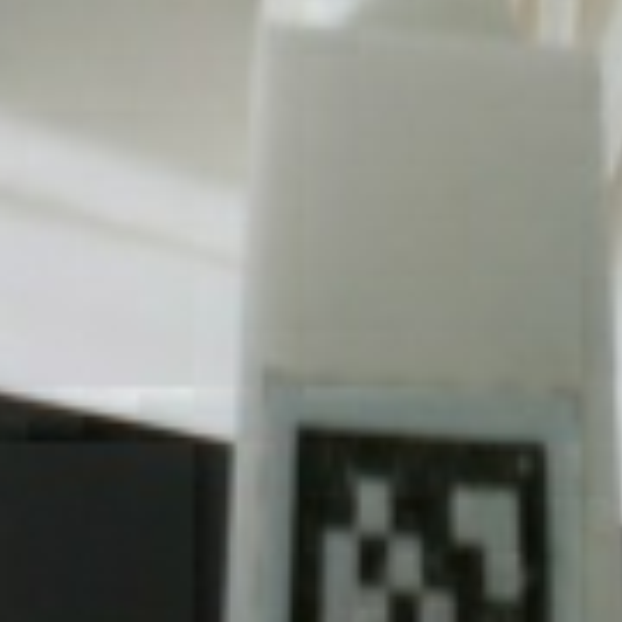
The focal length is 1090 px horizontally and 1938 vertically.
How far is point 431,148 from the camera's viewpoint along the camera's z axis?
94 mm

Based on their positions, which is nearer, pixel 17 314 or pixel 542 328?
pixel 542 328

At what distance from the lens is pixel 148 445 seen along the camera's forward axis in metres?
0.20

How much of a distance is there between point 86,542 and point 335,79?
0.13m

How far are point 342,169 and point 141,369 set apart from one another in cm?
5.5

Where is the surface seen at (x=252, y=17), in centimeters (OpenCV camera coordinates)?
(-0.7, -2.1, 13.8)

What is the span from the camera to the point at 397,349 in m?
0.09

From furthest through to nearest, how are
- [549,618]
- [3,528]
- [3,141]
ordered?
1. [3,528]
2. [3,141]
3. [549,618]

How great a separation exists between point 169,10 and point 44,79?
1.6 centimetres

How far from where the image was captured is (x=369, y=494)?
8.5cm

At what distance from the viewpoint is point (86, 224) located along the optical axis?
13.0 cm

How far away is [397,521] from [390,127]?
0.02 meters

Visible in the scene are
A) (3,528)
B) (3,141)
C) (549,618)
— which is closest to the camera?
(549,618)

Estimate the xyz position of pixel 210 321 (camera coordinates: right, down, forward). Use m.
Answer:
(-0.012, 0.001, 0.137)

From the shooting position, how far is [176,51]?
0.13 m

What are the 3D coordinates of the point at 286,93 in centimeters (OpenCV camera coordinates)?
(-0.2, -1.1, 9.4)

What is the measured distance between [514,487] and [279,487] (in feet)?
0.06

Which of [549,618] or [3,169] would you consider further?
[3,169]

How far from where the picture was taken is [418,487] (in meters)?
0.09

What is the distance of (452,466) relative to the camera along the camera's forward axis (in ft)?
0.28

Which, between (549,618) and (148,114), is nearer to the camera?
(549,618)

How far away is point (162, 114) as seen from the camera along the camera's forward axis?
12.9cm
